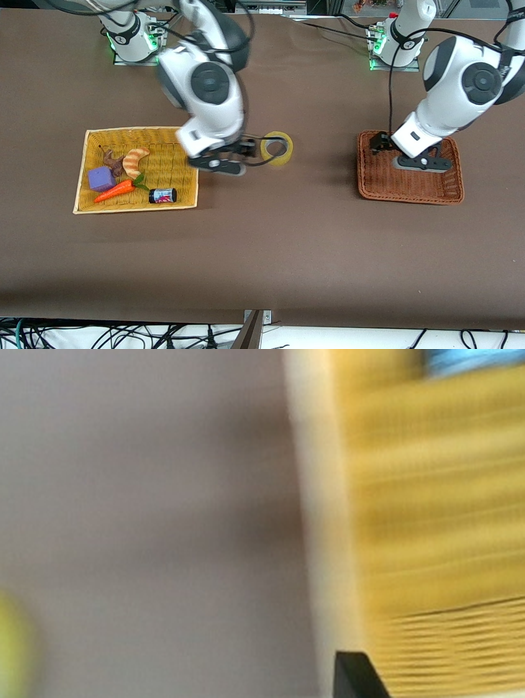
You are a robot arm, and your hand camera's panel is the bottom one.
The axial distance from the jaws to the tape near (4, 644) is 0.243 meters.
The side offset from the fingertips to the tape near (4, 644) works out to 0.113 meters left.
